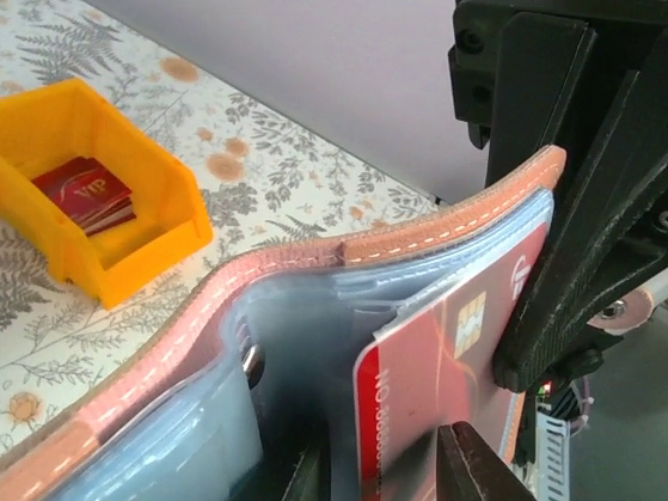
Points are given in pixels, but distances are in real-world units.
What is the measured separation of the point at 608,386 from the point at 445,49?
480 millimetres

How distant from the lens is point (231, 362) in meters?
0.074

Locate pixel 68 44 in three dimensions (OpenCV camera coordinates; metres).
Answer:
(-0.304, -0.237, 0.623)

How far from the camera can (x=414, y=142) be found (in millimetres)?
759

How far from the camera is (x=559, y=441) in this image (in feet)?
1.756

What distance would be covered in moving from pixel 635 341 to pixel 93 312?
2.251 feet

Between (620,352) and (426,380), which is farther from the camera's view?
(620,352)

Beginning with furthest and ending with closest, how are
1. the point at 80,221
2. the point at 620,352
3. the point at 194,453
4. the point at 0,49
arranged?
the point at 620,352 → the point at 0,49 → the point at 80,221 → the point at 194,453

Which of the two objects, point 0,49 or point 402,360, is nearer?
point 402,360

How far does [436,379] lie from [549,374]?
1.562 feet

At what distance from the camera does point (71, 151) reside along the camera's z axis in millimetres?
499

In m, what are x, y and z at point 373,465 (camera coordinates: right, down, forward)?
(0.007, 0.035, 0.084)

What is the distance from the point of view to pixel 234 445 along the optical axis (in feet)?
0.246

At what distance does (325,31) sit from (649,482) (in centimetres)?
68.0

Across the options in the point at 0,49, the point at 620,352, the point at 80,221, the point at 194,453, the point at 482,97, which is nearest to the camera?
the point at 194,453

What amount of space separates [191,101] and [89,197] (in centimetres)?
22.4

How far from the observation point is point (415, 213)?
0.690m

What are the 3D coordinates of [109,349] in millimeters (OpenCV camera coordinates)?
(-177, 78, 420)

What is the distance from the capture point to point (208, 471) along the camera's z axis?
7.1 cm

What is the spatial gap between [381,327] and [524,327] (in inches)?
1.48

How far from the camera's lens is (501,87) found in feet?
0.383

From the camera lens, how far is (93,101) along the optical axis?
47.5 cm
